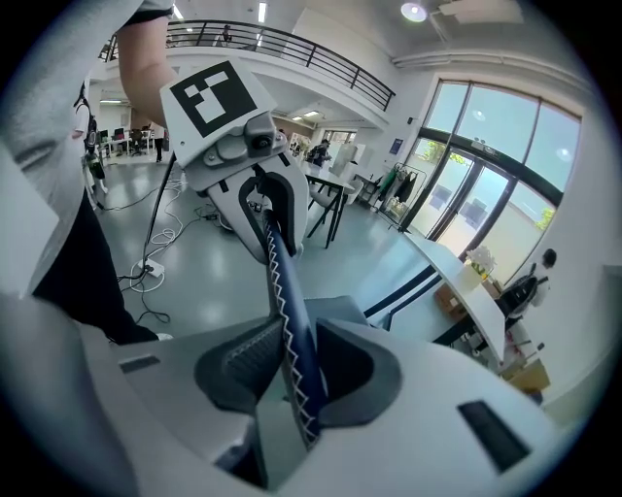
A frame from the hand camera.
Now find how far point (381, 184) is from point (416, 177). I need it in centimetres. 91.3
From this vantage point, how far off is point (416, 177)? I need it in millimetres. 2813
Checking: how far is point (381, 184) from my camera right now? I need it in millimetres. 3477
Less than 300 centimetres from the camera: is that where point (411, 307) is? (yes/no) yes
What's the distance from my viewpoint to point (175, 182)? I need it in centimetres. 187.0
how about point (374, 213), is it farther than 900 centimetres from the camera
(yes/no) no
